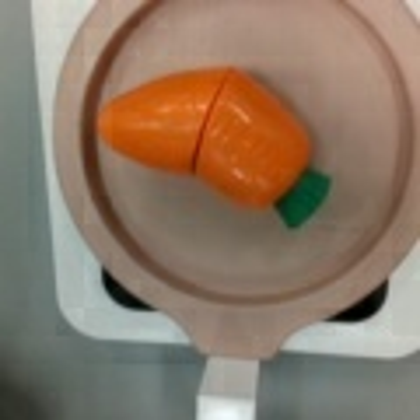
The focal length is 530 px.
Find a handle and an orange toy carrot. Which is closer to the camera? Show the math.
Handle: pixel (229, 386), depth ≈ 18.2 cm
Orange toy carrot: pixel (218, 127), depth ≈ 15.1 cm
Compare the depths: 15.1 < 18.2
Closer: orange toy carrot
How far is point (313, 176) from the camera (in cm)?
16.7
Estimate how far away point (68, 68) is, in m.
0.177
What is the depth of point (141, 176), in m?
0.196
